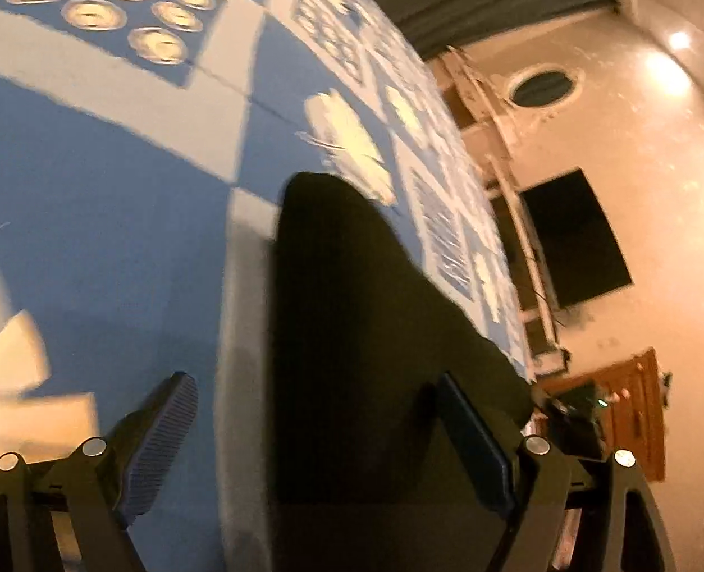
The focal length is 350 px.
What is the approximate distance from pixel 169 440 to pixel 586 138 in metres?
2.948

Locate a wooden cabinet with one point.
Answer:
(634, 407)

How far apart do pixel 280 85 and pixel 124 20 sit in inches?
5.33

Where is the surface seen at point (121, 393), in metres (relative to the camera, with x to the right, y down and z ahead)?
(-0.071, 0.034, 0.087)

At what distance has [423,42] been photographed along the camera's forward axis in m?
2.570

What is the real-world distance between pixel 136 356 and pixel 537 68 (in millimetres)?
3581

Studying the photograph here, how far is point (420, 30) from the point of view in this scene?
8.055 ft

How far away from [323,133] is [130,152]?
0.181 m

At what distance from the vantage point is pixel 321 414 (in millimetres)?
121

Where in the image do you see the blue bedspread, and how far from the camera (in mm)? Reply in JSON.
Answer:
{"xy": [78, 222], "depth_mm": 88}

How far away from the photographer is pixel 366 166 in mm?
315

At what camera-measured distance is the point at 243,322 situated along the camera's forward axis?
5.52 inches

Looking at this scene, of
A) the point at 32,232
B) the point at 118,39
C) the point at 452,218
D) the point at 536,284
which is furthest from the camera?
the point at 536,284

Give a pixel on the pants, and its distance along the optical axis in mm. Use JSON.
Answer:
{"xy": [359, 334], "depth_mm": 130}

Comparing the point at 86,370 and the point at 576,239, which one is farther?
the point at 576,239

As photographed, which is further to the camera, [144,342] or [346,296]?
[346,296]

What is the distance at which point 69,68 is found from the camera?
90mm

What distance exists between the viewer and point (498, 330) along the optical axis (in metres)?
0.615

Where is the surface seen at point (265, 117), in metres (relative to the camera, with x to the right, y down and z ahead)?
(-0.054, -0.111, 0.203)

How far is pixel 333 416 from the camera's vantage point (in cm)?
11.9
